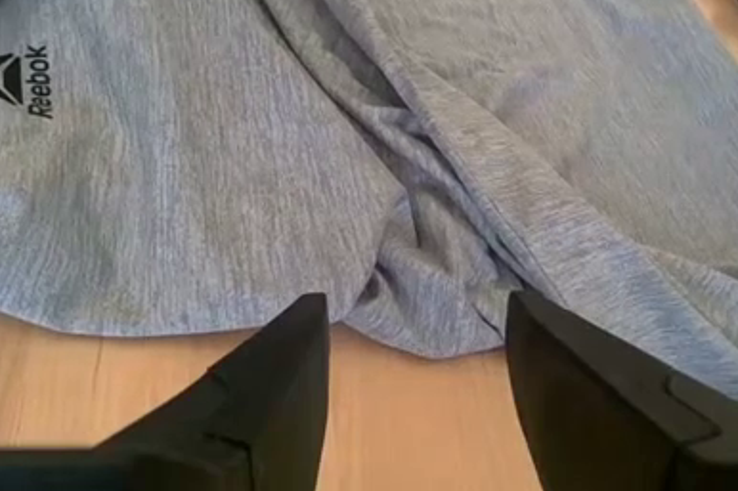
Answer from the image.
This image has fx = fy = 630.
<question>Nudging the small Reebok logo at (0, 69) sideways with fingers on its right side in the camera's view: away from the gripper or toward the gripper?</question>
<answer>away from the gripper</answer>
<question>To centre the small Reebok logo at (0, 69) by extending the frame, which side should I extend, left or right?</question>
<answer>left</answer>
